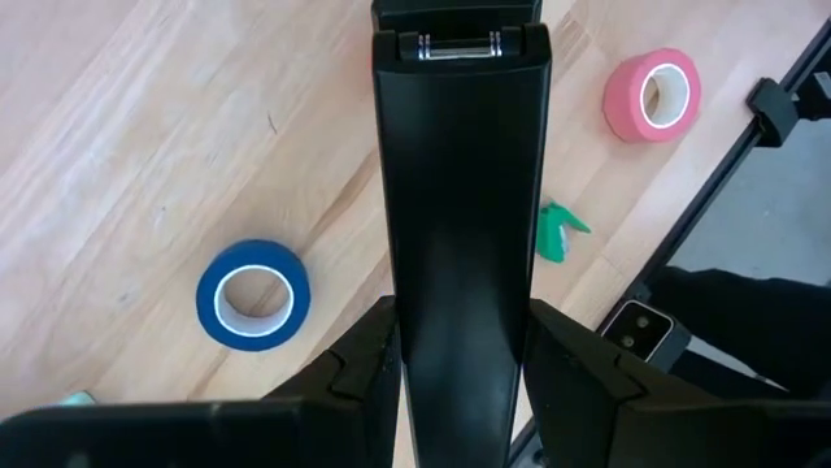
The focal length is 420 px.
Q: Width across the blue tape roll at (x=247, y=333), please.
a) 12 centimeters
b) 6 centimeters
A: b
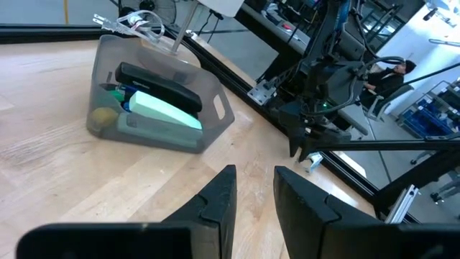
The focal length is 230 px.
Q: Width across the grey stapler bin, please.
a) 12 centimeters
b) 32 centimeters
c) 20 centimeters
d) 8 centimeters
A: c
